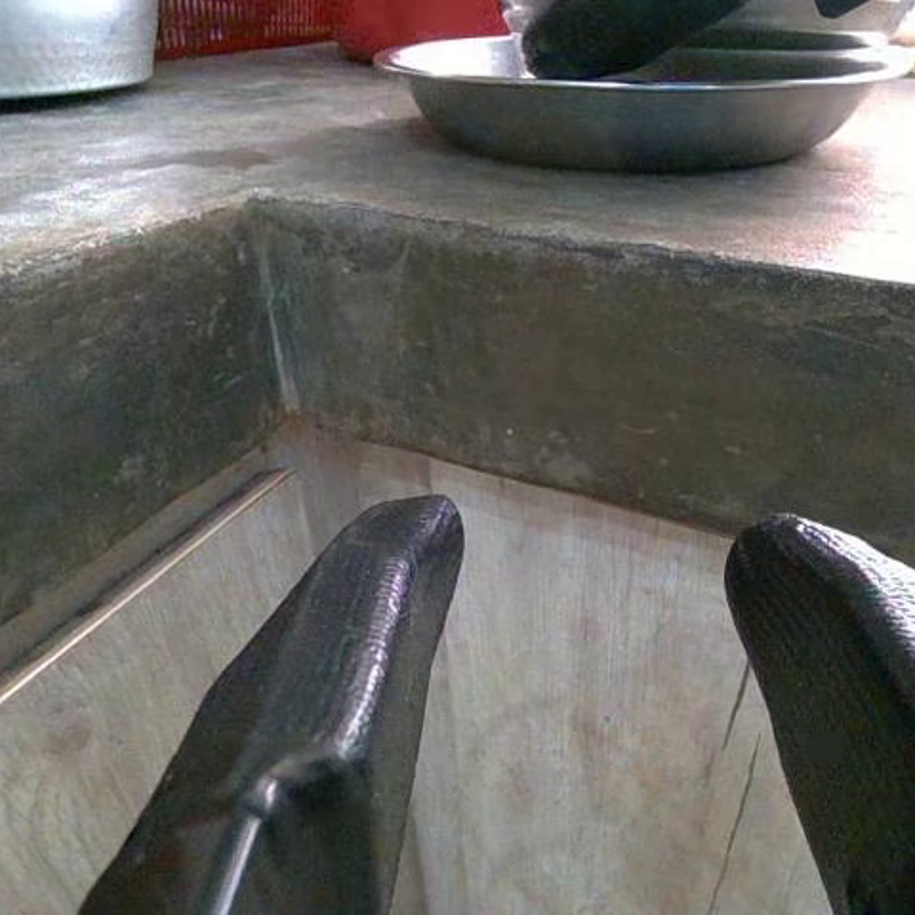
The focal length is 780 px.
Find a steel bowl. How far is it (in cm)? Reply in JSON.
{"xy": [700, 109], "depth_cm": 22.6}
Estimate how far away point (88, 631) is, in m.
0.207
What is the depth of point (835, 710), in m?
0.074
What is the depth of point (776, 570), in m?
0.091
